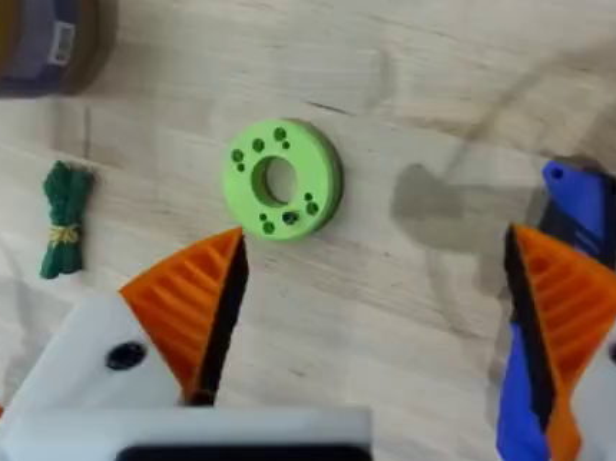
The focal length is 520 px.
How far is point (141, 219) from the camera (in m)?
0.446
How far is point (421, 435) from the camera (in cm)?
39.7
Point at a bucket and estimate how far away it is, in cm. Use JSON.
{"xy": [15, 23], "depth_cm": 35.0}
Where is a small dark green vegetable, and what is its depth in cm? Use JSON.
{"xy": [68, 219], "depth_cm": 45.1}
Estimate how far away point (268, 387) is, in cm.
43.4
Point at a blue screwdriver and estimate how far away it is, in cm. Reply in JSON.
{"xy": [572, 216], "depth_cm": 30.4}
